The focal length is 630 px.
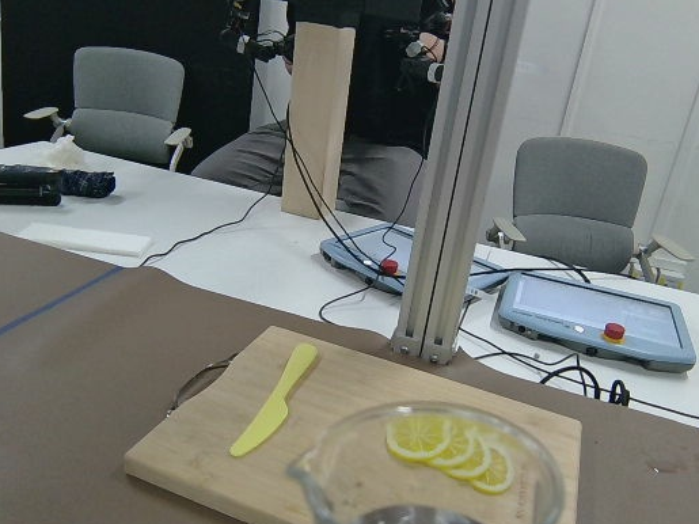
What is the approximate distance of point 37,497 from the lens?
449 millimetres

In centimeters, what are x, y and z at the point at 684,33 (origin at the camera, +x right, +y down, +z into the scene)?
(114.9, -78.5, 212.7)

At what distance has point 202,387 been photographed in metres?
0.589

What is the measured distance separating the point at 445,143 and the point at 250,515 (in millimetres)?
361

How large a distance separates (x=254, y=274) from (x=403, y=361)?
1.572 ft

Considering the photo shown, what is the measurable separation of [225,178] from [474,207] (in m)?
1.082

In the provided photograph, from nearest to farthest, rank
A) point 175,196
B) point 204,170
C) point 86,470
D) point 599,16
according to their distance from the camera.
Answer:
point 86,470 < point 175,196 < point 204,170 < point 599,16

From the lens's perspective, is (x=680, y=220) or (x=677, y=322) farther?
(x=680, y=220)

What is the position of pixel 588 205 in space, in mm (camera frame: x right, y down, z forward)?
(779, -184, 2030)

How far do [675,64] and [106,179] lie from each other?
1924 millimetres

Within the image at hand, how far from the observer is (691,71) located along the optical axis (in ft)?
7.088

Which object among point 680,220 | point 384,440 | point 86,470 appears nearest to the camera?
point 384,440

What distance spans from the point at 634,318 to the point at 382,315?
1.376 ft

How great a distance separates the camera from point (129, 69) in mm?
2530

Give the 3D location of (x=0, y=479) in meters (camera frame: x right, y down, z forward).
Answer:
(-0.253, 0.158, 0.460)

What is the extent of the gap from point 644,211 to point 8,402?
2.339m

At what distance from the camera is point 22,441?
499mm

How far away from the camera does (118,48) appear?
8.354 feet

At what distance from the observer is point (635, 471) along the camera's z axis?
0.549m

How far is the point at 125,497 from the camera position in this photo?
18.05 inches

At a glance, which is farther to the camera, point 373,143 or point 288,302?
point 373,143

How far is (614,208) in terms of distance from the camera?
6.653 ft

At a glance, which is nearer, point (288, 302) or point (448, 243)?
point (448, 243)
